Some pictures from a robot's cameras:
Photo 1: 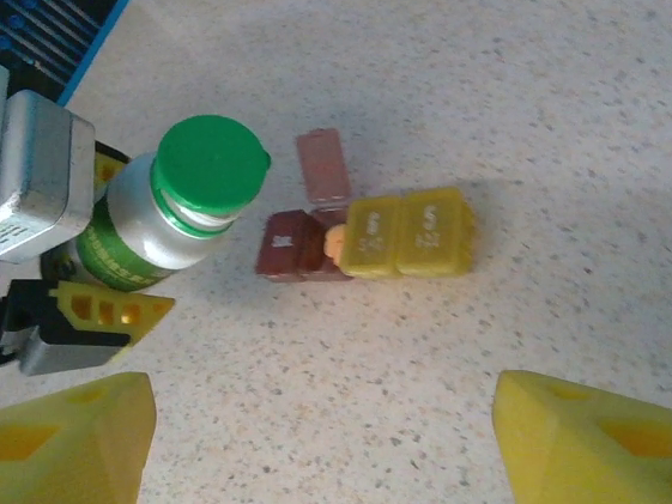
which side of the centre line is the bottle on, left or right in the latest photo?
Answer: Left.
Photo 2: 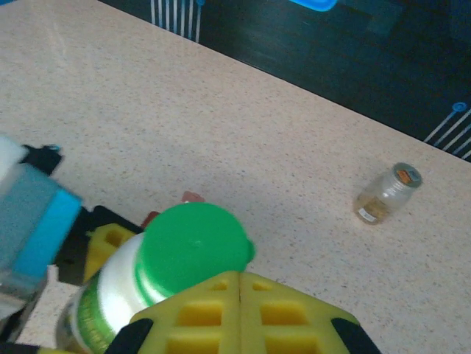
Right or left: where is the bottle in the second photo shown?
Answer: Right.
